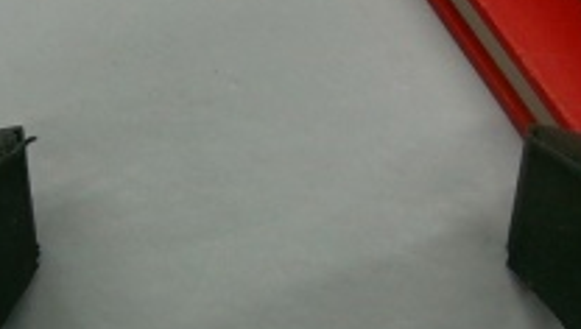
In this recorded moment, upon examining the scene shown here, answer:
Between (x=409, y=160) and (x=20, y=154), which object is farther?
(x=409, y=160)

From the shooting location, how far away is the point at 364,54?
0.122 meters

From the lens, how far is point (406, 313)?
0.338ft

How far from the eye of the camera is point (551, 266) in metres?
0.085

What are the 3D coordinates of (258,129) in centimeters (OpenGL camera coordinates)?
(-0.6, 0.7, -11.3)

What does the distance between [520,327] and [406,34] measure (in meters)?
0.058

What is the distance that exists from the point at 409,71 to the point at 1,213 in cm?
8.0

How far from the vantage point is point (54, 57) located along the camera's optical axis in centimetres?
11.4

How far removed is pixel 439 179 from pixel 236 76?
0.042 metres

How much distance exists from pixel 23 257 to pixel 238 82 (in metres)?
0.050

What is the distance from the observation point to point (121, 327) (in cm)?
9.7

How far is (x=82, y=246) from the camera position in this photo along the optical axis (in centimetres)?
10.1

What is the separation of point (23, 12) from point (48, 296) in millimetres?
58

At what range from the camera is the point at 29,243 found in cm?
9.1

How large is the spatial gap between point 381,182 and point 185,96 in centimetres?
3.9

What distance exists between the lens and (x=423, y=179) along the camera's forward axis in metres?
0.112

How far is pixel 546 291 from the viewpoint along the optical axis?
0.285ft

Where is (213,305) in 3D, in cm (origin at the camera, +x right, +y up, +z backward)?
(-1.3, -2.3, -10.0)

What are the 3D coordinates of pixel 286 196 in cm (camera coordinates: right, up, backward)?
(-0.1, -0.5, -10.8)

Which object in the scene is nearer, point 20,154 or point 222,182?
point 20,154
